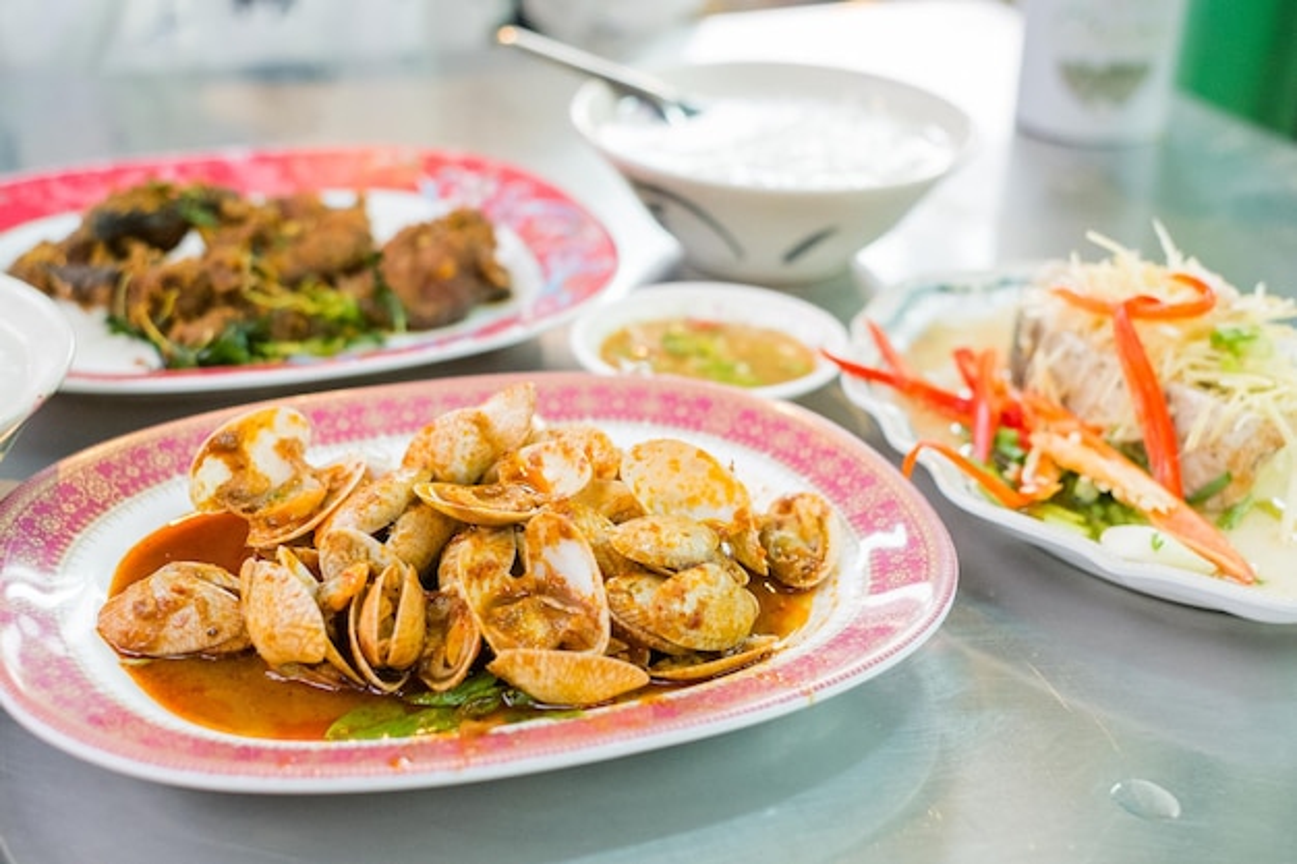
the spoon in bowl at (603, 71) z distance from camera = 89cm
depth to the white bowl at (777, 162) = 87cm
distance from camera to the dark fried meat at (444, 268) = 79cm
